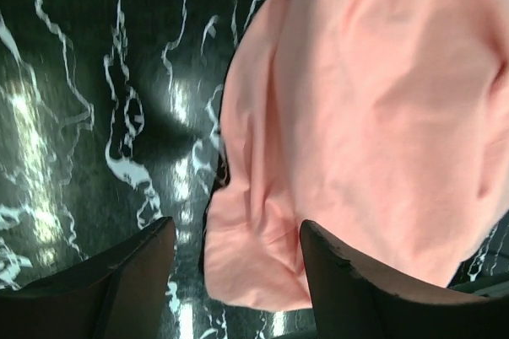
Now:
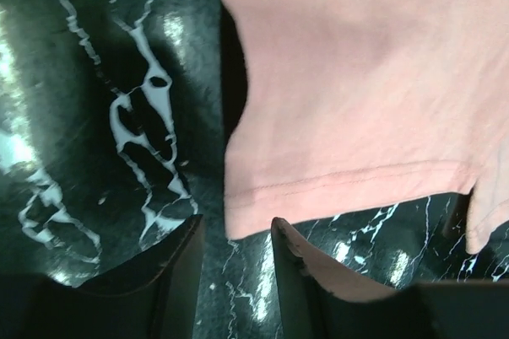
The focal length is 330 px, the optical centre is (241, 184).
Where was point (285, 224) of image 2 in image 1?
on the gripper
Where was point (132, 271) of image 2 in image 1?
on the gripper
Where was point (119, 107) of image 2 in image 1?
[196, 148]
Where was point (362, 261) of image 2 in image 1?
hidden
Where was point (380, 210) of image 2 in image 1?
hidden
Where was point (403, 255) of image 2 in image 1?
hidden
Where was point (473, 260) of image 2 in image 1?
hidden
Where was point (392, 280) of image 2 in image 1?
hidden
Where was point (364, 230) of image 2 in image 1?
hidden
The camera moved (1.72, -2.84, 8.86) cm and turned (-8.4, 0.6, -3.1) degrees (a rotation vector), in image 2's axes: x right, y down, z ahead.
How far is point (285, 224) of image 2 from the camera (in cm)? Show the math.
Match in image 1: it moves with the camera, so can't triangulate
Depth ≈ 13.1 cm
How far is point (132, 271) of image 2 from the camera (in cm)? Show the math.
Match in image 1: it moves with the camera, so can't triangulate
Depth ≈ 8.3 cm
